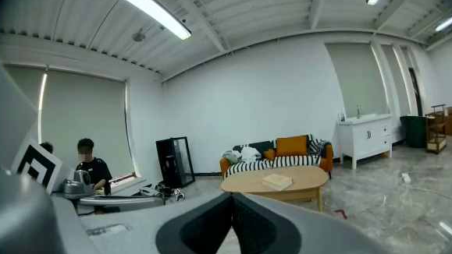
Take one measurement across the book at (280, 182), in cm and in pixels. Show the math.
Real size ~ 25.0 cm
Edges: (261, 182), (292, 182)
Apparent size = 292 - 261 = 31 px
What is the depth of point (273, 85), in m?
2.129
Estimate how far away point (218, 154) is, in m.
2.594
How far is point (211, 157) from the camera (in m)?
2.654
